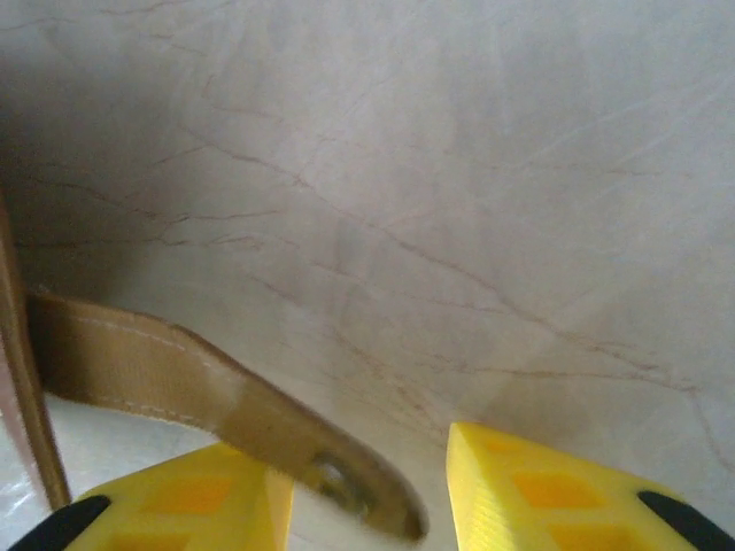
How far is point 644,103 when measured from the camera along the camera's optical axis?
6.5 cm

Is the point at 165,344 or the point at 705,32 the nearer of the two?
the point at 705,32

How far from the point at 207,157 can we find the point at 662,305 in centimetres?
8.7

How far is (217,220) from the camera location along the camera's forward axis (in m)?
0.095

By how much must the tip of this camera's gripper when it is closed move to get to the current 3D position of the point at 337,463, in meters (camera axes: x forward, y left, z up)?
(-0.013, 0.006, 0.002)

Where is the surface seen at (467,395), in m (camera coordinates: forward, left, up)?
(0.089, -0.021, -0.023)

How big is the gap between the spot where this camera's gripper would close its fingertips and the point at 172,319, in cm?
5.5

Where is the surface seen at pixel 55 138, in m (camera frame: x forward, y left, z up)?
(0.103, 0.071, 0.032)

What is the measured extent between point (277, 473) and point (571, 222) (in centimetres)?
6.5

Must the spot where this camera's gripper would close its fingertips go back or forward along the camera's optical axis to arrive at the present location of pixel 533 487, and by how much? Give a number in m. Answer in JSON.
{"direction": "back", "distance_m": 0.023}

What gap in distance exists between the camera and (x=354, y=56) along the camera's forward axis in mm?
76

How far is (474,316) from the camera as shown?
8.3cm

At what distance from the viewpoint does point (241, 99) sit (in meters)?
0.085

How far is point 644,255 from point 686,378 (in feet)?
0.074

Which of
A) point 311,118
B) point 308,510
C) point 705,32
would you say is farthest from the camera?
point 308,510

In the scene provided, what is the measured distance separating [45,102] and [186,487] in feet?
0.295

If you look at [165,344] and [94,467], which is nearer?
[165,344]

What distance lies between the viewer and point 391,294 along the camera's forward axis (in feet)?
0.286

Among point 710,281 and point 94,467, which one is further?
point 94,467

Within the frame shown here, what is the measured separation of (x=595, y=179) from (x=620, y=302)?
21 mm

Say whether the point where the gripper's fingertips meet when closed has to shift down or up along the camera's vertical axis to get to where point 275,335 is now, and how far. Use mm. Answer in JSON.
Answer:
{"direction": "up", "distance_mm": 22}

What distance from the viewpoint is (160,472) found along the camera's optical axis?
2.76 inches

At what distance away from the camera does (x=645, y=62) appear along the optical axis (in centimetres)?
6.3

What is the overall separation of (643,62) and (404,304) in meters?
0.053

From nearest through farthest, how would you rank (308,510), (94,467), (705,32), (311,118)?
(705,32) < (311,118) < (308,510) < (94,467)

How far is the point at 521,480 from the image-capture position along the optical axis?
69 mm

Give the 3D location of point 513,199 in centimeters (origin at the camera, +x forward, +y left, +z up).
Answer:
(7.5, -2.5, 1.3)
